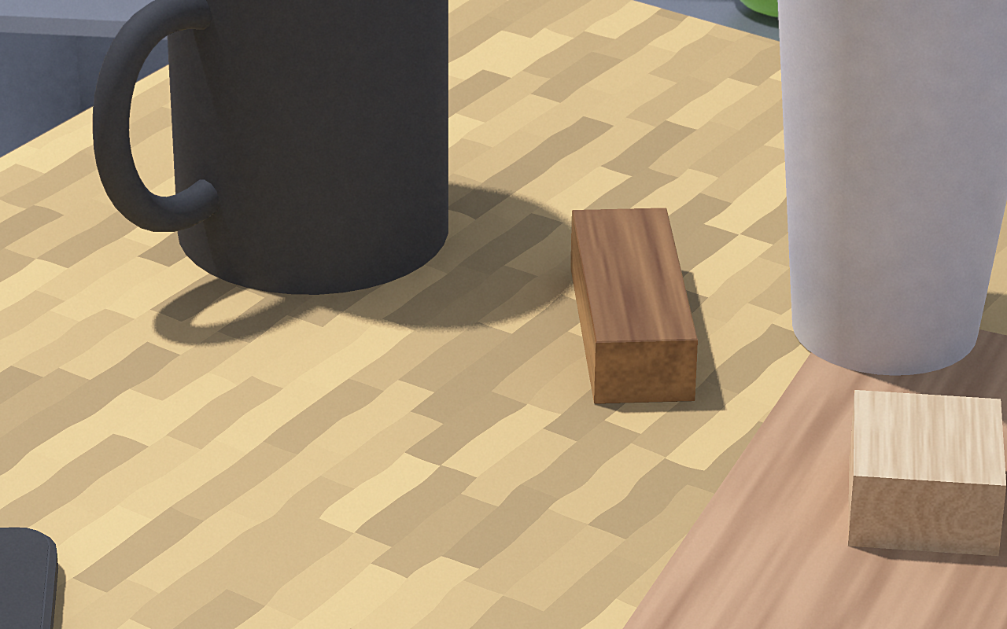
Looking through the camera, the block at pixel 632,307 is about 0.806 meters away.
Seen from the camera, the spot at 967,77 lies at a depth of 0.761 meters.
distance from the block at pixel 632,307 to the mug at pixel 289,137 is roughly 0.104 meters
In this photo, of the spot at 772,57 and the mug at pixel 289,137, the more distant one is the spot at 772,57.
